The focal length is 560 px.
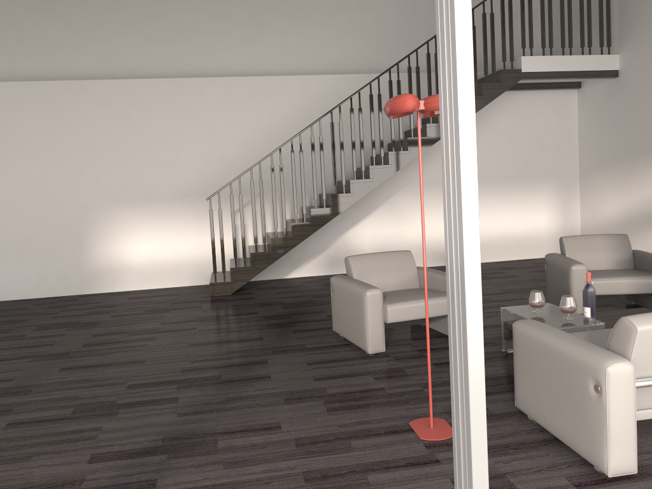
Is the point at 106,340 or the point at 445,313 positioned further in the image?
the point at 106,340

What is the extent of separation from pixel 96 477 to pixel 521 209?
7728 millimetres

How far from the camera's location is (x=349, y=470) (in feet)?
8.79

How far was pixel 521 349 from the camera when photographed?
3.09 m

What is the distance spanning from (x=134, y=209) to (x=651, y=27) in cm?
745

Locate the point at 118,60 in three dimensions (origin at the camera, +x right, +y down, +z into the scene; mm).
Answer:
(-3253, -2550, 8856)

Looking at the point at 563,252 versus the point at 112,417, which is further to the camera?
the point at 563,252

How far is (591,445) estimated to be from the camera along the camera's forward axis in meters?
2.53

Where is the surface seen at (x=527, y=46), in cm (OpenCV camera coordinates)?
(356, -312, 996)

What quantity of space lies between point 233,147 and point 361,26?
317cm

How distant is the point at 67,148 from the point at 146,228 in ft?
5.02

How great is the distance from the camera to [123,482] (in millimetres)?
2685

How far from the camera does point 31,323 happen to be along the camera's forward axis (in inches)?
247

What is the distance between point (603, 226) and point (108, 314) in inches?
282

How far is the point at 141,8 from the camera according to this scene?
8872mm

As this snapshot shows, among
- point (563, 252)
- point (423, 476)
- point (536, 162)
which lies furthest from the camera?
point (536, 162)

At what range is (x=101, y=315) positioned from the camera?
6.52 meters

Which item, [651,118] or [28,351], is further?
[651,118]

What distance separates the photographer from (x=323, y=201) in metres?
8.14

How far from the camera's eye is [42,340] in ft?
18.1

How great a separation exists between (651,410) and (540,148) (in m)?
7.02

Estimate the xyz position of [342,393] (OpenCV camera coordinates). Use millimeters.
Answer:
(106, 1113, 3682)

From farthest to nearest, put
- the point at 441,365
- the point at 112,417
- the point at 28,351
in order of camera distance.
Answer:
the point at 28,351, the point at 441,365, the point at 112,417
